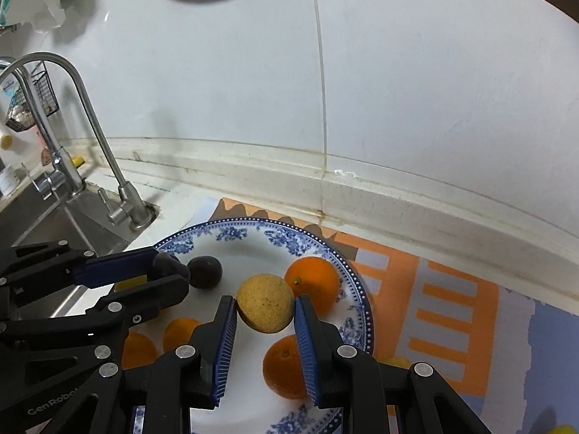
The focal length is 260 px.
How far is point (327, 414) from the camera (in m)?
0.12
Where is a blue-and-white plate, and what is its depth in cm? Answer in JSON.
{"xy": [257, 432], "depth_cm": 12.2}
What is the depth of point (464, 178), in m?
0.17
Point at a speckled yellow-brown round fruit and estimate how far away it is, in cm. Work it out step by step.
Pixel: (264, 297)
Opposite edges: (265, 274), (265, 333)
Size in pixels = 333 - 274 = 59 px
Actual size ≈ 2.7 cm
Distance = focal length × actual size / size in pixels = 260 × 2.7 / 59 = 11.9 cm
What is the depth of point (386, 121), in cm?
17.9
